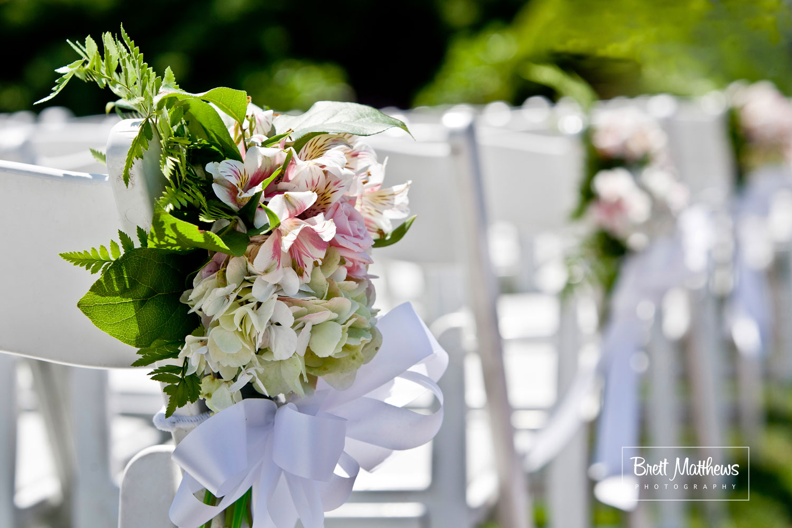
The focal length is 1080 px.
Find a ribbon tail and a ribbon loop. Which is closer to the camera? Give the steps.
Ribbon tail: at (618, 399), depth: about 152.8 cm
Ribbon loop: at (307, 442), depth: about 76.1 cm
Depths: 76.1 < 152.8
Closer: ribbon loop
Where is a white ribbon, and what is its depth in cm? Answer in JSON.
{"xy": [625, 342], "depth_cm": 156.4}
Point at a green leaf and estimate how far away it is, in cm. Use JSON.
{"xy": [337, 120], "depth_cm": 77.3}
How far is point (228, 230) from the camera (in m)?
0.750
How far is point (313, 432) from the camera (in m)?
0.764
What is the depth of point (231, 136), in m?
0.773
